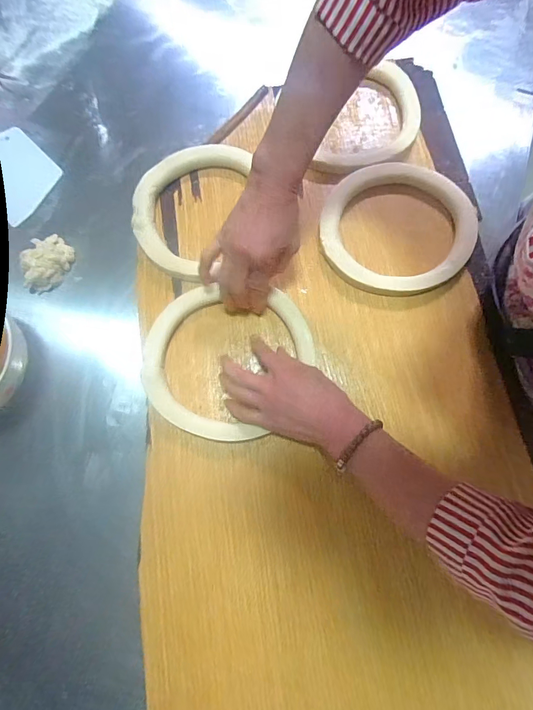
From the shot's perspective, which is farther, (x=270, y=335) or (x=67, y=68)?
(x=67, y=68)

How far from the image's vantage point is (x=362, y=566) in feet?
1.31

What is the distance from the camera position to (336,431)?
1.165 feet

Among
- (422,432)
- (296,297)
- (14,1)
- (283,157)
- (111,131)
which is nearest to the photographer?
(283,157)

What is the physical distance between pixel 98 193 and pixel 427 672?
2.251 feet

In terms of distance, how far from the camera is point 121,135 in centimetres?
54.3

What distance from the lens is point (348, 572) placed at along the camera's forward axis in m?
0.40

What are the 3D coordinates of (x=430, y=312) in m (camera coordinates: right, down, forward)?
(0.200, -0.052, 0.453)

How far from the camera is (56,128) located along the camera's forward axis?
1.766 feet

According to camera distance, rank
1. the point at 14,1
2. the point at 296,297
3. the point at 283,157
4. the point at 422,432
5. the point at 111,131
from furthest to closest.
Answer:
the point at 14,1, the point at 111,131, the point at 296,297, the point at 422,432, the point at 283,157

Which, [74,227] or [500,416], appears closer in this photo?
[500,416]

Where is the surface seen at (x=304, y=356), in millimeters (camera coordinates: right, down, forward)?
(46, 2, 446)

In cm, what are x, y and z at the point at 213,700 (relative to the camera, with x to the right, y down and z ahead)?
(-5.1, 33.2, 35.5)

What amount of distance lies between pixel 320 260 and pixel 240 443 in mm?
250

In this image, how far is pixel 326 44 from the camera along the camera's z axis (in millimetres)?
289

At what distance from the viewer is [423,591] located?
0.39 meters

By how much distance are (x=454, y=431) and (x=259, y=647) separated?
0.31 metres

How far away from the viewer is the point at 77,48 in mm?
572

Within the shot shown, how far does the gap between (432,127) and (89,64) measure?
1.724ft

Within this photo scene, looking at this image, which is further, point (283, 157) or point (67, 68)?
point (67, 68)

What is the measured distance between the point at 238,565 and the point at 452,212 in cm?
50.1

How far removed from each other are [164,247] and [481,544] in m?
0.44

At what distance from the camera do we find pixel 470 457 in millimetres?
411
